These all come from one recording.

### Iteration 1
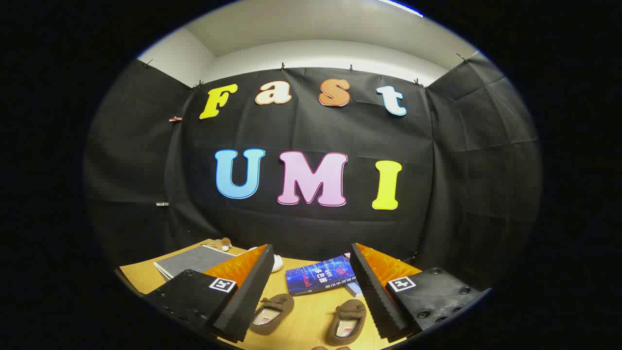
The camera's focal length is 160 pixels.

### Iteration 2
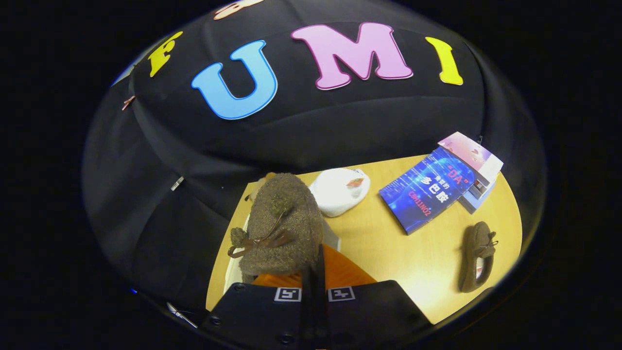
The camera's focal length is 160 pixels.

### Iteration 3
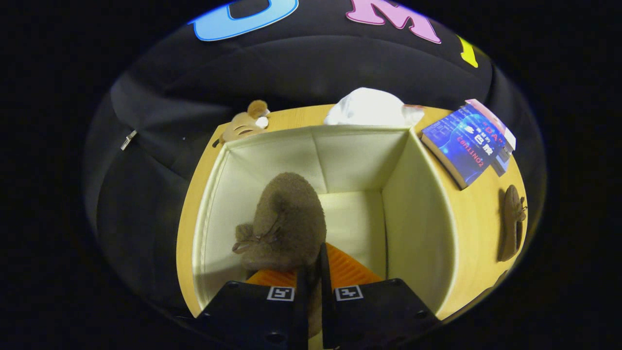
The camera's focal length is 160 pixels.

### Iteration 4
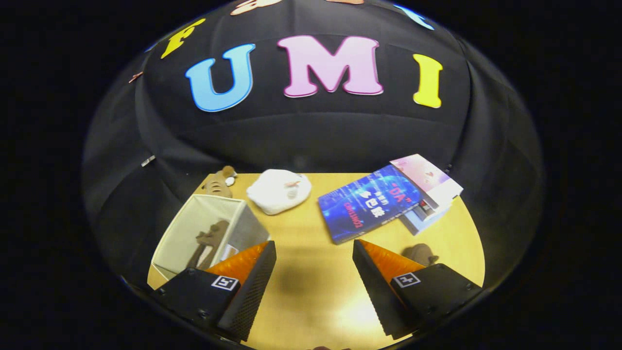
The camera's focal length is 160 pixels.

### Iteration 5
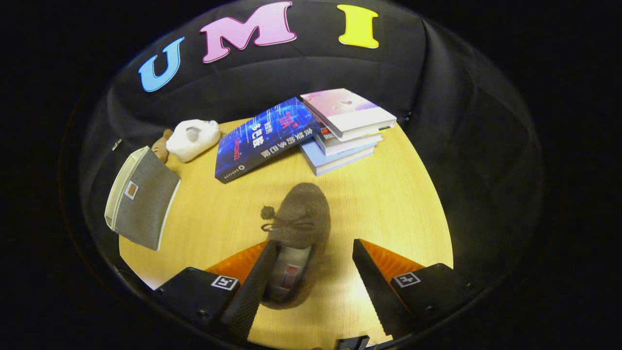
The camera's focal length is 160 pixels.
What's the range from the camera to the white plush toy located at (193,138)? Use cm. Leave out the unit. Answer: 35.7
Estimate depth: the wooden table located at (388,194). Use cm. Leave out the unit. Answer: 30.6
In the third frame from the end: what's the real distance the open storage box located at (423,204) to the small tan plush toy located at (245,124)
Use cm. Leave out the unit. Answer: 40.4
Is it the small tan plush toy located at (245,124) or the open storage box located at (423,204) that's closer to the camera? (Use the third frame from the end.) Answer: open storage box
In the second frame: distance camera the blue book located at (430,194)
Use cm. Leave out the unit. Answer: 34.4
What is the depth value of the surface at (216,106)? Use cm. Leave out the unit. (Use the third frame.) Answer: 45.0
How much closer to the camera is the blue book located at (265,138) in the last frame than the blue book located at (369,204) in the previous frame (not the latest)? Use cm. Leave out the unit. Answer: 7.6
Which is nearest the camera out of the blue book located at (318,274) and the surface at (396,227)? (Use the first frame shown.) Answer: blue book located at (318,274)
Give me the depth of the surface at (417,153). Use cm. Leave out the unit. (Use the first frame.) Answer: 84.7
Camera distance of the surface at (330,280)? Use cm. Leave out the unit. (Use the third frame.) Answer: 8.1
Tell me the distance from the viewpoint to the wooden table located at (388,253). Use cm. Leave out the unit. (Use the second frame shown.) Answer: 33.9
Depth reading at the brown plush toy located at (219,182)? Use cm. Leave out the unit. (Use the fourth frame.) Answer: 57.5
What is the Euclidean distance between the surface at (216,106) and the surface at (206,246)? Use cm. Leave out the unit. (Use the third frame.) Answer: 58.5
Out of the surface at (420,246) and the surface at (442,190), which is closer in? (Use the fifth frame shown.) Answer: surface at (420,246)
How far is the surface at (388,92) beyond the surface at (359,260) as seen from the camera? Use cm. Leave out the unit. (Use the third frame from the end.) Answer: 20.9
